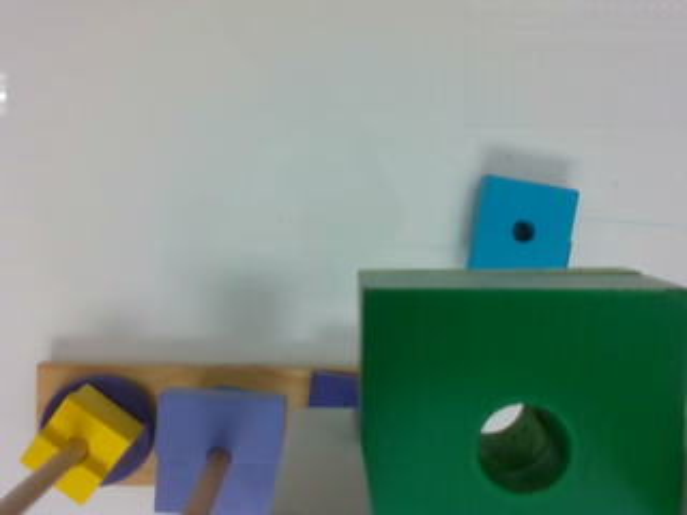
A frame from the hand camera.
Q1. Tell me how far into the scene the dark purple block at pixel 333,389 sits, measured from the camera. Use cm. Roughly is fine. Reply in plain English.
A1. In camera coordinates, the dark purple block at pixel 333,389 has a depth of 46 centimeters.

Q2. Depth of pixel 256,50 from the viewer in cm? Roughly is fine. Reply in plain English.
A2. From the viewpoint of this photo, pixel 256,50 is 49 centimeters away.

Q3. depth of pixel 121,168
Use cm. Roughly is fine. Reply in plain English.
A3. The distance from the camera to pixel 121,168 comes out to 49 centimeters.

